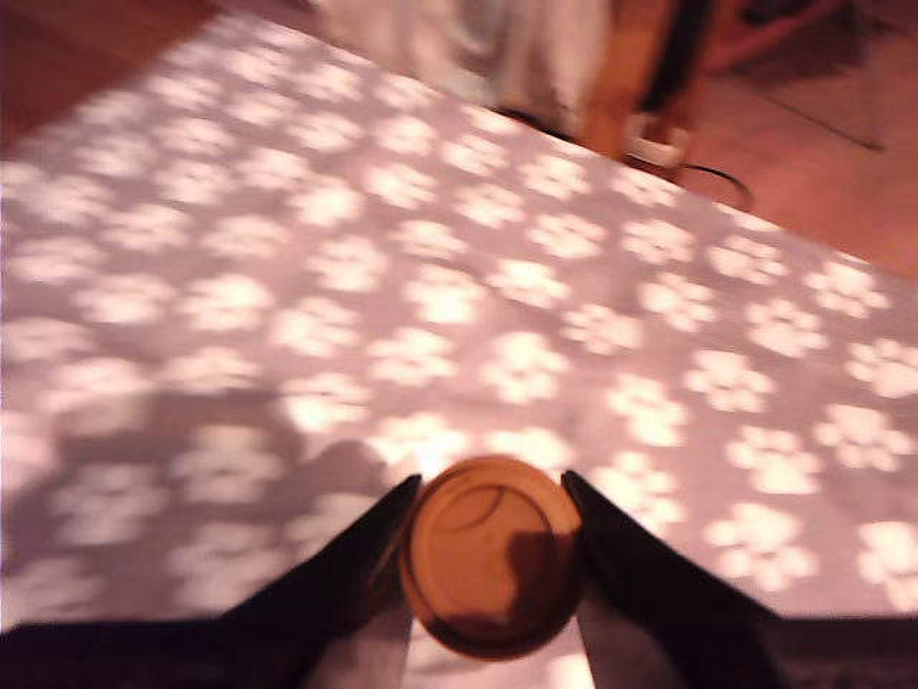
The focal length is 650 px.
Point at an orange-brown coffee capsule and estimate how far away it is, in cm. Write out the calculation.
Position in the image: (489, 559)
Edge pixels: (489, 455), (489, 659)
Apparent size = 659 - 455 = 204 px
True size ≈ 3.0 cm
Depth = focal length · true size / apparent size = 650 · 3.0 / 204 = 9.6 cm
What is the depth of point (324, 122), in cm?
37.0
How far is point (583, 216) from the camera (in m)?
0.33
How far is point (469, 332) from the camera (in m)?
0.28
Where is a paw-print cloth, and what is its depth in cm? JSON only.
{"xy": [304, 280], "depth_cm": 30.1}
